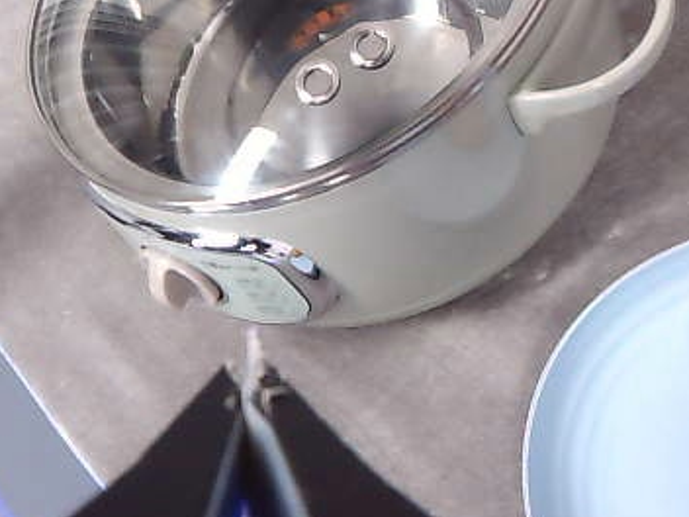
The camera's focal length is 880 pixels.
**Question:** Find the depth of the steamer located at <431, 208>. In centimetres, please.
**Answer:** 33.8

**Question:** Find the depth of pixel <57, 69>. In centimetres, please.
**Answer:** 38.3

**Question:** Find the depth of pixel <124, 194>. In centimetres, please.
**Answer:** 34.5

